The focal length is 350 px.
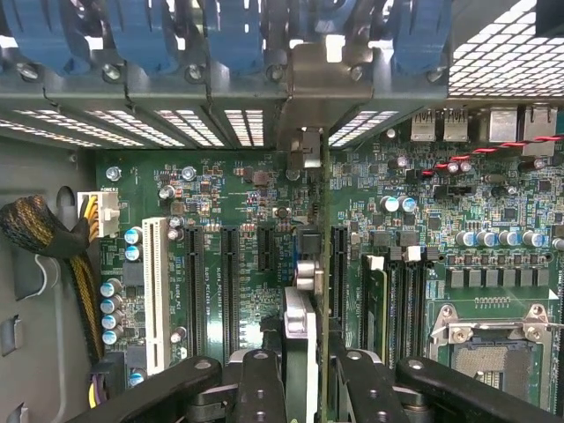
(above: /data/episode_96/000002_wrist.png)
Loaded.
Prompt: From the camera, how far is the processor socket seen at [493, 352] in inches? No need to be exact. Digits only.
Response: 8

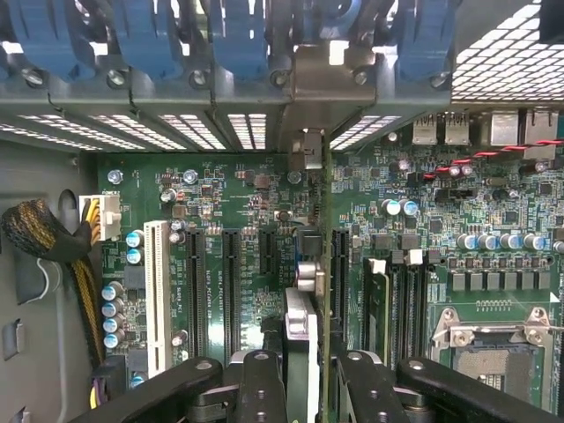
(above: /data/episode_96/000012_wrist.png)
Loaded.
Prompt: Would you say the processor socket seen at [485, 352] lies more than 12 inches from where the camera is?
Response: Nope.

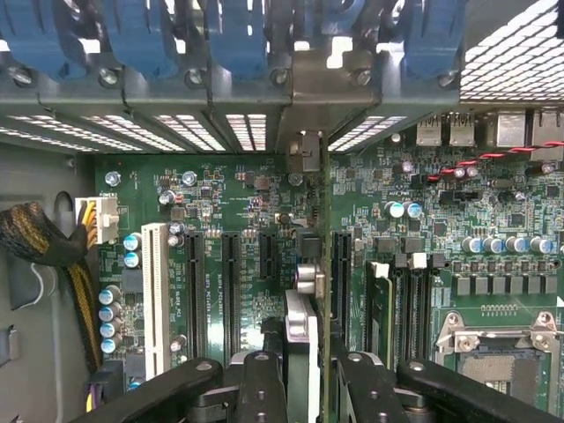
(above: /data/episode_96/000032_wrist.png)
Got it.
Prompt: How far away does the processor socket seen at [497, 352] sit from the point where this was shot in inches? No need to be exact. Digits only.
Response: 8

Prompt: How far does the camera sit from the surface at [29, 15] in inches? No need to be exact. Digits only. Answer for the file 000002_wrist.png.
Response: 3

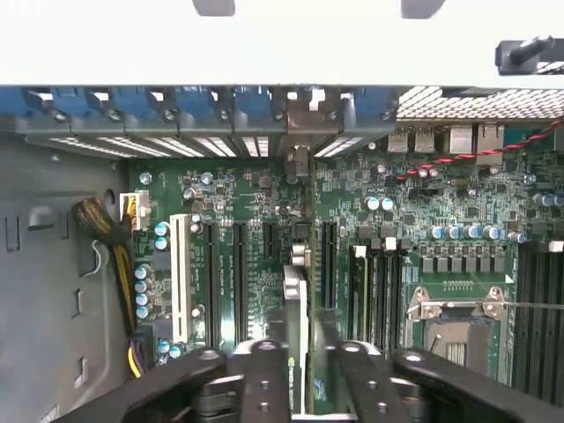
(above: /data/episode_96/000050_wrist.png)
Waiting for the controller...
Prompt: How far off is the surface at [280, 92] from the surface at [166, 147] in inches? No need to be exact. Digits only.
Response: 3

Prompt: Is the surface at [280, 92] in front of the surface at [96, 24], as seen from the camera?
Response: Nope.

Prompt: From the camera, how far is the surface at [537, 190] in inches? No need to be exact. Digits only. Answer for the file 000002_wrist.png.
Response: 8

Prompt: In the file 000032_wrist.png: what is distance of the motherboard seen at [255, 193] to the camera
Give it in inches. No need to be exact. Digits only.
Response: 8

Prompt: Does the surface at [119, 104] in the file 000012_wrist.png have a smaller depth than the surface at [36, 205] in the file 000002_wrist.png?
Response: Yep.

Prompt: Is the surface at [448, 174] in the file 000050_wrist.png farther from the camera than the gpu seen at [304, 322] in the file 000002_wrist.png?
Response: Yep.

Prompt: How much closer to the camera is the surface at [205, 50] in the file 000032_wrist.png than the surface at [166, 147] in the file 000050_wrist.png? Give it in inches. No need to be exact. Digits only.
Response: 4

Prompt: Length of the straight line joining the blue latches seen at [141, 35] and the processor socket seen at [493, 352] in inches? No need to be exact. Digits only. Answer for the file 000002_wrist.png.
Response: 10

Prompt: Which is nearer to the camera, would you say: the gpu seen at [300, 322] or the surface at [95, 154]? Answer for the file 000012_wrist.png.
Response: gpu seen at [300, 322]

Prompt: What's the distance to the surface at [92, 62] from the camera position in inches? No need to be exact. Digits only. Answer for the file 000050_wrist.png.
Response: 3

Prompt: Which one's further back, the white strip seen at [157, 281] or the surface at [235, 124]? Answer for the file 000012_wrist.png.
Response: white strip seen at [157, 281]

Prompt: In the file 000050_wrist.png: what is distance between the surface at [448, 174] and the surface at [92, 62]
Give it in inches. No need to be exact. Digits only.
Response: 9

